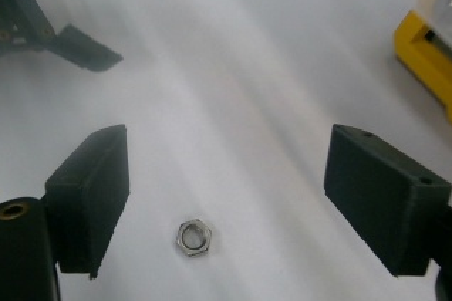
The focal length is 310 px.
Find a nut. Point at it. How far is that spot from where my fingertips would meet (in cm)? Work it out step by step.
Where the fingertips would meet: pixel (222, 149), depth ≈ 11.2 cm
Nut: pixel (194, 239), depth ≈ 20.3 cm
Ahead = object depth − fingertip depth = 20.3 − 11.2 = 9.1 cm
Right of the fingertips ≈ -1.2 cm
Down from the fingertips ≈ 6.4 cm
Straight-line distance = √(ahead² + right² + down²) = √(9.1² + (-1.2)² + 6.4²) = 11.2 cm
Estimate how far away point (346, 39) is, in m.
0.280
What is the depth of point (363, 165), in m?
0.083
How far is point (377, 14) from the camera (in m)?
0.293
